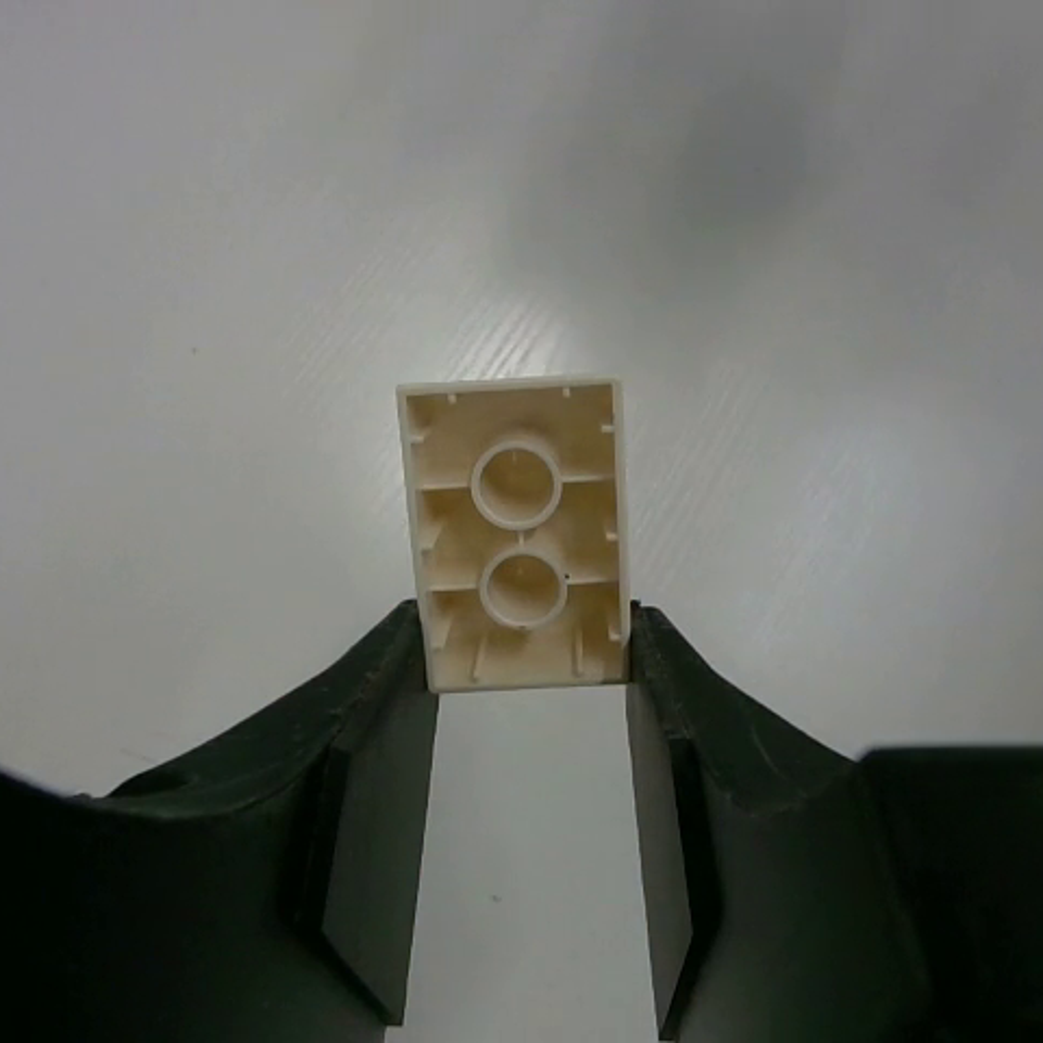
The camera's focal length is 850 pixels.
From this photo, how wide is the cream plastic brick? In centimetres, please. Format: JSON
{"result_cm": 3.1}

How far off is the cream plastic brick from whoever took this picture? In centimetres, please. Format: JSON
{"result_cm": 12.2}

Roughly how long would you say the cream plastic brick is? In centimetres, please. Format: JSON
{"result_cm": 4.6}

